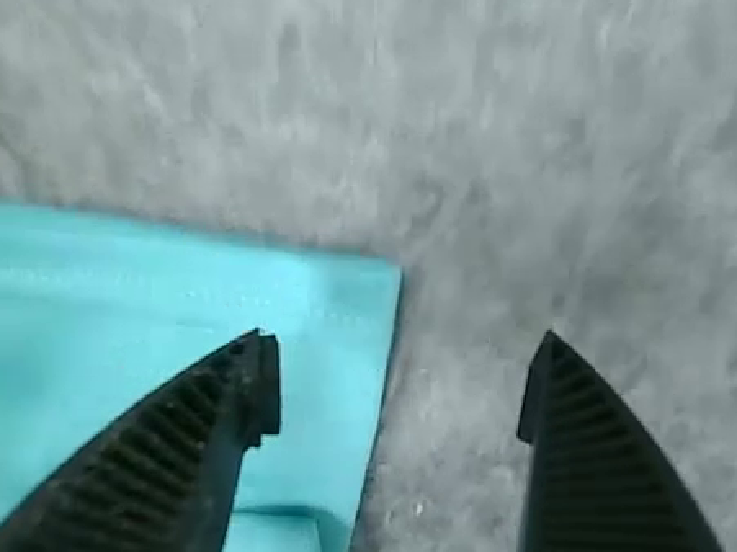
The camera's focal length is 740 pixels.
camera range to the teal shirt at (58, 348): 0.15 meters.
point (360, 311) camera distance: 0.14 meters.
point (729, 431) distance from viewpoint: 0.15 meters.
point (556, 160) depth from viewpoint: 0.13 meters.
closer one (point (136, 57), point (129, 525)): Point (129, 525).
